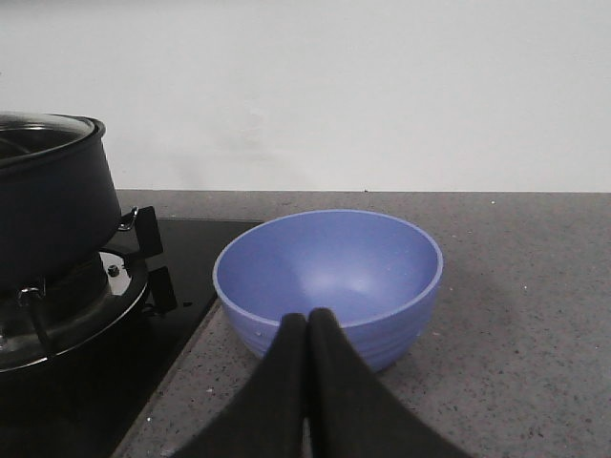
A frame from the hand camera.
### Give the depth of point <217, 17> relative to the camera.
~0.548 m

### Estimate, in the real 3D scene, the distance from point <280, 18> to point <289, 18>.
~0.011 m

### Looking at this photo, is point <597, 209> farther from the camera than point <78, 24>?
No

